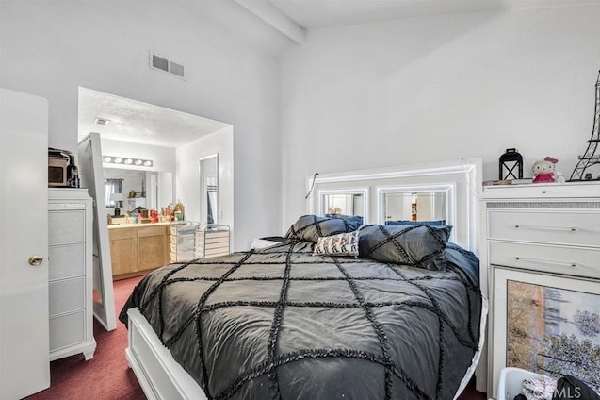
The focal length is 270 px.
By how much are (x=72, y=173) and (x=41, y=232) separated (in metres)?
0.69

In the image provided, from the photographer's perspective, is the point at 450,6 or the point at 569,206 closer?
the point at 569,206

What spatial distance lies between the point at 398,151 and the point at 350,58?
127 centimetres

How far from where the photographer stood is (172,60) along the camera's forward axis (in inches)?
116

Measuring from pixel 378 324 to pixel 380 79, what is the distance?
2656mm

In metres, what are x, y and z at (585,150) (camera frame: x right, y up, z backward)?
(1.99, 0.34, -1.90)

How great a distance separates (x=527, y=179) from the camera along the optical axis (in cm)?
202

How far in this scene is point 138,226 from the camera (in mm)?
4283

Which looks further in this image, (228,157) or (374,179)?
(228,157)

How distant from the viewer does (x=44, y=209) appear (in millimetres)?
1789

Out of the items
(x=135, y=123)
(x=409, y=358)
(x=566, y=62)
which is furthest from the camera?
(x=135, y=123)

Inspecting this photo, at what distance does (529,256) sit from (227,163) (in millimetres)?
3277

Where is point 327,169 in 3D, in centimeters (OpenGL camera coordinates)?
(34, 39, -344)

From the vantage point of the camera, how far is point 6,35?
6.81 feet

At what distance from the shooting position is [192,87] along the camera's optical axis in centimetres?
316

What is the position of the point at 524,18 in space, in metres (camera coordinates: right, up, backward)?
(1.75, 1.41, -2.13)

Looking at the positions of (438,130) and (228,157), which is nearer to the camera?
(438,130)

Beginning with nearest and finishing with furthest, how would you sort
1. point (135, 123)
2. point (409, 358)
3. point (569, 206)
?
point (409, 358), point (569, 206), point (135, 123)

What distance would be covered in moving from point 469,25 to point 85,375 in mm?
4117

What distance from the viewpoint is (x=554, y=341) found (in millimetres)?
1549

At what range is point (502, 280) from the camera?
1.72m

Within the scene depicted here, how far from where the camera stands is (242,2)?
2868 mm

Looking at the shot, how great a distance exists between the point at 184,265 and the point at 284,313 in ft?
3.52
